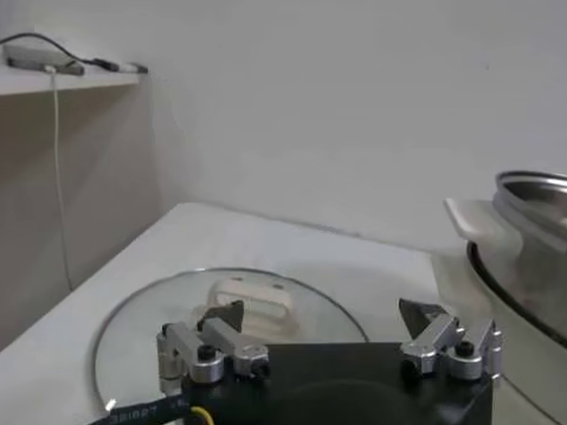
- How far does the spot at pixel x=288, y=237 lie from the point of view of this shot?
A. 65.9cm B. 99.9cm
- A.
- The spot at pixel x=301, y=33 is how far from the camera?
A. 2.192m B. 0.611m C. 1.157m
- B.
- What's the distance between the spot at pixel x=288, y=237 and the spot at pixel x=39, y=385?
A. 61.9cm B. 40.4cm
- B.
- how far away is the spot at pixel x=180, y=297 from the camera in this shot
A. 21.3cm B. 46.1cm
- B.
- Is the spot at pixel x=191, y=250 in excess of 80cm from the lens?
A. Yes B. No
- B.
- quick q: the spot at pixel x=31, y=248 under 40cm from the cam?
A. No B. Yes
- A.
